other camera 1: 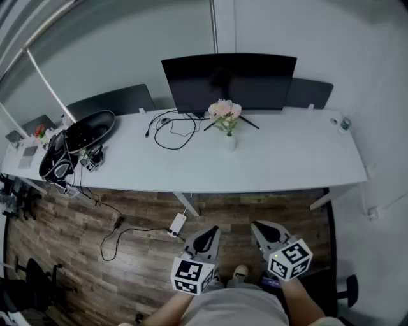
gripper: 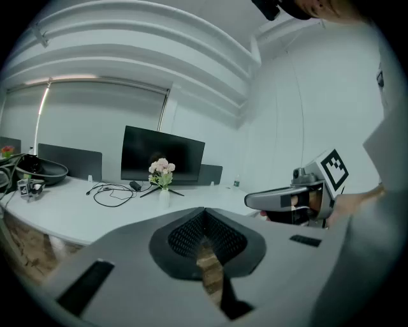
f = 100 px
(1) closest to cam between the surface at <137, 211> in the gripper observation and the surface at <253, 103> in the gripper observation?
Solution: surface at <137, 211> in the gripper observation
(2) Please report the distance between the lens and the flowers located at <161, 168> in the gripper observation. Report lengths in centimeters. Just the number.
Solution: 49.9
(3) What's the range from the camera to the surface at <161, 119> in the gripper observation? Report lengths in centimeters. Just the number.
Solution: 90.4
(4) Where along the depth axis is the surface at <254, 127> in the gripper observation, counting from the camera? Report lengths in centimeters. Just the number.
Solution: 113.3
